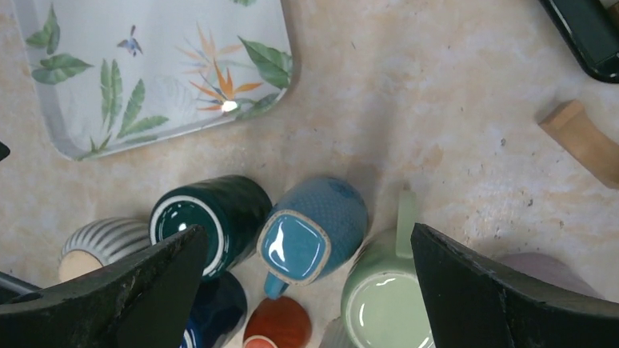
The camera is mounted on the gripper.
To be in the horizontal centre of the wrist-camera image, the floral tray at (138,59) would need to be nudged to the right.
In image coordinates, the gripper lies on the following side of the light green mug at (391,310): left.
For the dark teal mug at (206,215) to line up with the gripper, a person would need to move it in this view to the right.
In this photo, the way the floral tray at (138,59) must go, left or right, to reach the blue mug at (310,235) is right.
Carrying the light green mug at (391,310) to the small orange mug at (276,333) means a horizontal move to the left in the frame.
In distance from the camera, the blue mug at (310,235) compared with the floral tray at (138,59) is closer.
